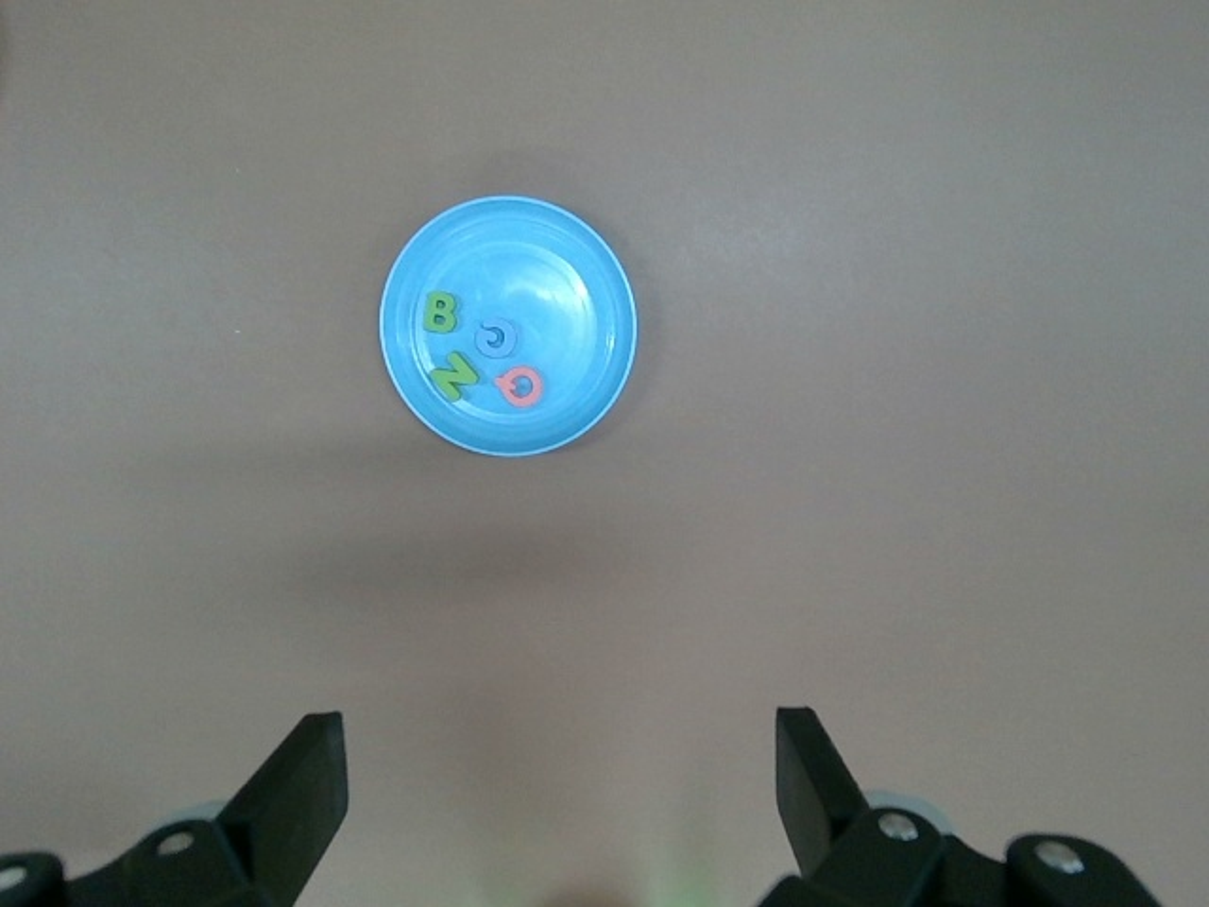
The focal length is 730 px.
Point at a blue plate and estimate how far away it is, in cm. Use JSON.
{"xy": [510, 320], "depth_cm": 58.2}
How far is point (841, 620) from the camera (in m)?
0.620
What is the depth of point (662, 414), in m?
0.595
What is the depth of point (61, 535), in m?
0.622
